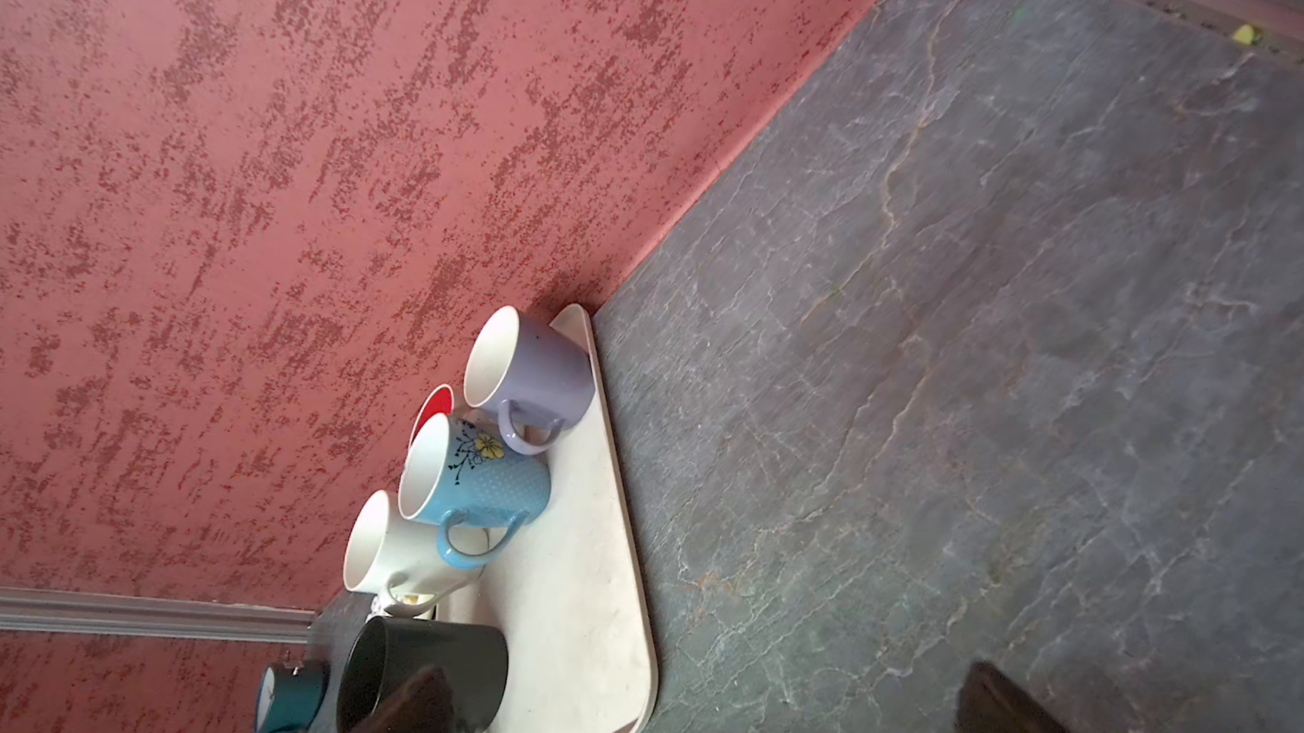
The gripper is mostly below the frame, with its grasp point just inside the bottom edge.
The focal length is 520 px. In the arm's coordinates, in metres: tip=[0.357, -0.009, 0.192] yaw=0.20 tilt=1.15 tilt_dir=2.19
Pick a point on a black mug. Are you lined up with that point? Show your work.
Black mug: pixel (396, 645)
Spot straight below the gripper: (990, 708)
Error right in the picture ≈ -0.363 m
Error up in the picture ≈ 0.044 m
Picture right, in the arm's axes = (cos(yaw), sin(yaw)) = (cos(0.20), sin(0.20)) = (0.980, 0.199)
Picture up, in the arm's axes = (-sin(yaw), cos(yaw)) = (-0.199, 0.980)
Move = error right × picture right + error up × picture up = -0.363 × (0.980, 0.199) + 0.044 × (-0.199, 0.980) = (-0.364, -0.029) m
Target = tip + move = (0.357, -0.009) + (-0.364, -0.029) = (-0.007, -0.038) m
Length of the move = √((-0.364)² + (-0.029)²) = 0.365 m
Lined up (within 0.02 m)? 0.365 ≥ 0.02, so no
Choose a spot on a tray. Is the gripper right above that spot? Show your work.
Tray: pixel (560, 592)
Spot straight below the gripper: (990, 708)
Error right in the picture ≈ -0.297 m
Error up in the picture ≈ 0.084 m
Picture right, in the arm's axes = (cos(yaw), sin(yaw)) = (cos(0.20), sin(0.20)) = (0.980, 0.199)
Picture up, in the arm's axes = (-sin(yaw), cos(yaw)) = (-0.199, 0.980)
Move = error right × picture right + error up × picture up = -0.297 × (0.980, 0.199) + 0.084 × (-0.199, 0.980) = (-0.308, 0.023) m
Target = tip + move = (0.357, -0.009) + (-0.308, 0.023) = (0.049, 0.014) m
Length of the move = √((-0.308)² + 0.023²) = 0.309 m
Lined up (within 0.02 m)? 0.309 ≥ 0.02, so no
